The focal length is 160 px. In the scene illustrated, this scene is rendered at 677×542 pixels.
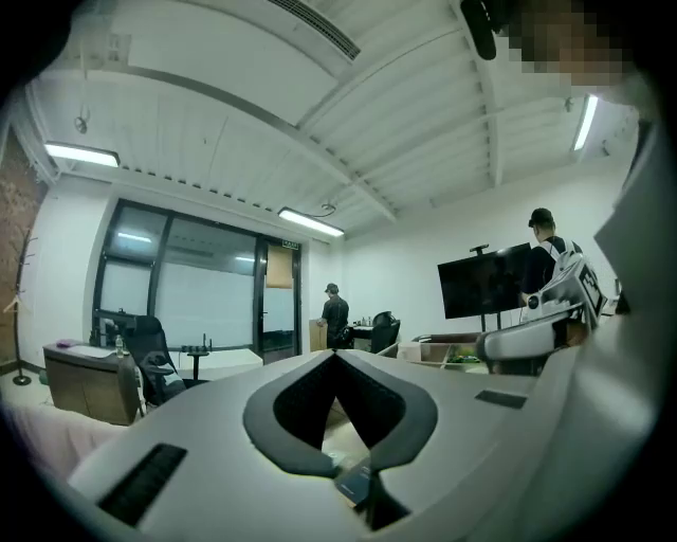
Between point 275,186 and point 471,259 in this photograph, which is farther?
point 275,186

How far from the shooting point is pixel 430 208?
9.393 feet

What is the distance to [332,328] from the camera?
2.520 m

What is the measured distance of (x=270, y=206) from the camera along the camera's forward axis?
2698 mm

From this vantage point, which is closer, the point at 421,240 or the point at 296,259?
the point at 421,240

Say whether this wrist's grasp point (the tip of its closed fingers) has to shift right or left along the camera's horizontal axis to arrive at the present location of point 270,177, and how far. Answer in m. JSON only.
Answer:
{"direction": "left", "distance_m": 0.950}

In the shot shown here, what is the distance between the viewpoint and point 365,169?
2.006 m

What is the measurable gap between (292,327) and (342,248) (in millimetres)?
2281

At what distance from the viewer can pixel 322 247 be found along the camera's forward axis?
390.3cm

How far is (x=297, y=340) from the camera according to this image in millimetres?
3194

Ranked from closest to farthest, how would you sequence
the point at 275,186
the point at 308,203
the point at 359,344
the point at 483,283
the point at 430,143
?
the point at 430,143 → the point at 483,283 → the point at 275,186 → the point at 308,203 → the point at 359,344

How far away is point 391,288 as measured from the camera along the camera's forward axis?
3170mm

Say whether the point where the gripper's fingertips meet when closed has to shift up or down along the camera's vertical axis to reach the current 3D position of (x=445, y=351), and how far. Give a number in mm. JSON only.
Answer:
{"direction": "down", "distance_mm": 259}

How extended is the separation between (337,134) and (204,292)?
2935 mm

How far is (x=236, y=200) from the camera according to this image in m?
2.350

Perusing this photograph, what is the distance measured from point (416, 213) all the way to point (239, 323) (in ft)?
13.112

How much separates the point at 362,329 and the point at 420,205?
282.3 cm

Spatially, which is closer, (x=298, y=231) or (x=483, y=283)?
(x=483, y=283)

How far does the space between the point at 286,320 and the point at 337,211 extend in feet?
8.002

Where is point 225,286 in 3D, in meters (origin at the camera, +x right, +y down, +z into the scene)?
(-1.932, 0.299, 2.446)

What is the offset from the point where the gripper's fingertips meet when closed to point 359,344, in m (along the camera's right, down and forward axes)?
(0.455, 1.568, 3.127)

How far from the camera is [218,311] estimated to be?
2.261 meters

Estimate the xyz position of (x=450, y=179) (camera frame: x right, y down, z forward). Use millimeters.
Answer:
(1886, -1506, 2159)

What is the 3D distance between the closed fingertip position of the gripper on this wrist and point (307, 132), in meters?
2.018

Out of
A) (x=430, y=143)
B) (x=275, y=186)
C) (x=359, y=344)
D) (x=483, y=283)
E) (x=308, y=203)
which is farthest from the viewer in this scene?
(x=359, y=344)

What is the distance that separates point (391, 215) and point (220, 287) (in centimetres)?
340.5

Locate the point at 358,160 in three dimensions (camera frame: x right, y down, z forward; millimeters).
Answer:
(265, -1406, 1833)
